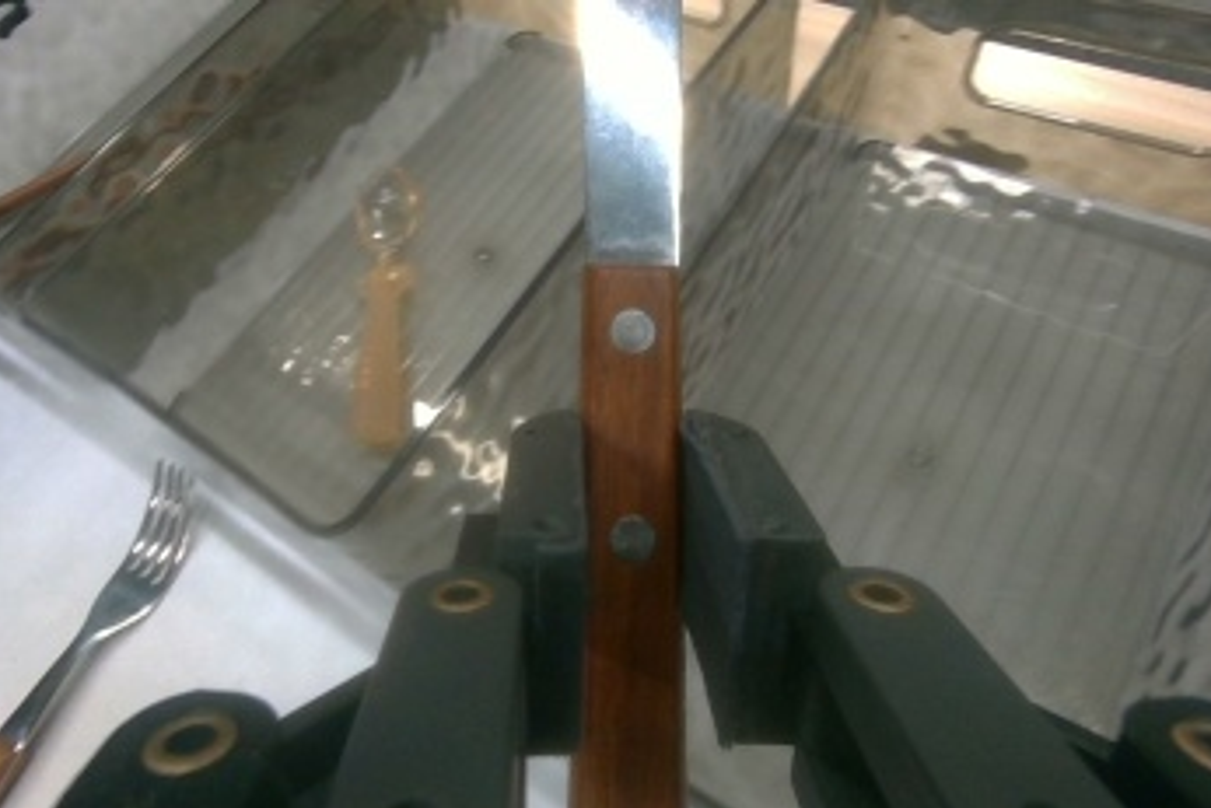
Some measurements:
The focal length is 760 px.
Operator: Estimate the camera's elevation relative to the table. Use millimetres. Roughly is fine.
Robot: approximately 244 mm
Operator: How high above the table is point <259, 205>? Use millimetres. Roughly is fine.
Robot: approximately 35 mm
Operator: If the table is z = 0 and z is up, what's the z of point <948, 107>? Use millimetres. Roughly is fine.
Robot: approximately 20 mm
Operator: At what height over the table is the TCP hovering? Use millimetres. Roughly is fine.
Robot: approximately 141 mm
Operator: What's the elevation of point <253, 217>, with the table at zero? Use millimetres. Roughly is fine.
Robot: approximately 33 mm
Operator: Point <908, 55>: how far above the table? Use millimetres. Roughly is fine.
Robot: approximately 37 mm
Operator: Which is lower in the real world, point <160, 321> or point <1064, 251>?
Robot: point <1064, 251>
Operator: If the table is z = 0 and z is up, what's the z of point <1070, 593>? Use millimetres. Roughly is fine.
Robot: approximately 0 mm
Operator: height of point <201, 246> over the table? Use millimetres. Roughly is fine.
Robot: approximately 42 mm
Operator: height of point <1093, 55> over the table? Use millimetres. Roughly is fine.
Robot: approximately 50 mm
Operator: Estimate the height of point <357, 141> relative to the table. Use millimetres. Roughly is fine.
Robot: approximately 17 mm
